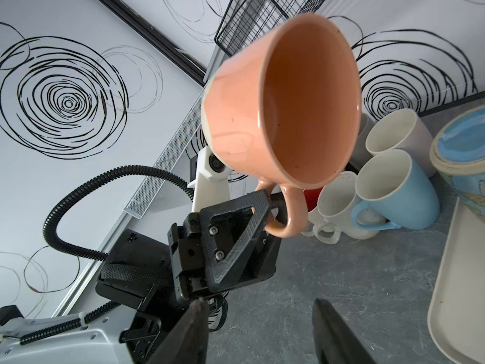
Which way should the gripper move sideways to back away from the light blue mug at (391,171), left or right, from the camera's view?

left

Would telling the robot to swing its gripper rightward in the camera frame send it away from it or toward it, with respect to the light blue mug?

toward it

